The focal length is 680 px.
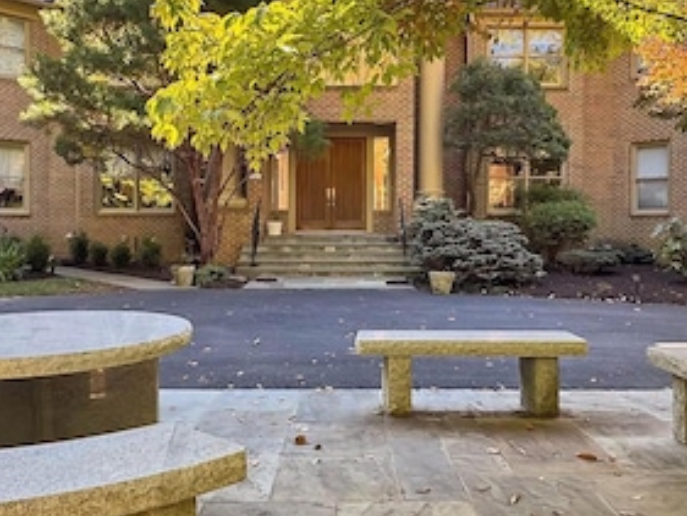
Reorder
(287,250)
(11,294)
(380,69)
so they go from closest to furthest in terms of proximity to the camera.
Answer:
(380,69) < (11,294) < (287,250)

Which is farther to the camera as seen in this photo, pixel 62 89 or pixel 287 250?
pixel 287 250

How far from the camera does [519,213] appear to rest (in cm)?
1590

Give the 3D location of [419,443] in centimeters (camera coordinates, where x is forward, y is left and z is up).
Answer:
(434, -46, -111)

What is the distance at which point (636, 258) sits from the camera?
15359mm

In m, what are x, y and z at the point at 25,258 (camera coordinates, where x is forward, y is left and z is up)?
(13.70, 6.37, 0.06)

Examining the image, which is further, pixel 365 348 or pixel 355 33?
pixel 365 348

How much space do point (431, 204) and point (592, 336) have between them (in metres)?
5.79

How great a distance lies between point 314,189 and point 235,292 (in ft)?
17.5

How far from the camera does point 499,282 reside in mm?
12802

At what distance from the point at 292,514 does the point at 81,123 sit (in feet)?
35.3

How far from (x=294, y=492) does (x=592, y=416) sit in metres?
2.45

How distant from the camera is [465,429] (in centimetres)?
466

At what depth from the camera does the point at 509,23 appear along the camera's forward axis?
14483 millimetres

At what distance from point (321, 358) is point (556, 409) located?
2646mm

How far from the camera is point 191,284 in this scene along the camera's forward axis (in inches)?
511

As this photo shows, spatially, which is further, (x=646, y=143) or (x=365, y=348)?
(x=646, y=143)

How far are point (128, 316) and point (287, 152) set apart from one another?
11.6 m

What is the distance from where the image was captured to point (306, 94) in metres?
3.16

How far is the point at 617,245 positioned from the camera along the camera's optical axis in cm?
1571

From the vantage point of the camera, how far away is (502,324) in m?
8.87

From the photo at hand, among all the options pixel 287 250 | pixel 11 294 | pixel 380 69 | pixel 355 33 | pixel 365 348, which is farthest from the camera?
pixel 287 250

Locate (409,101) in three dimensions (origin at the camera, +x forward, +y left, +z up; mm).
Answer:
(15378, -1524, 3651)
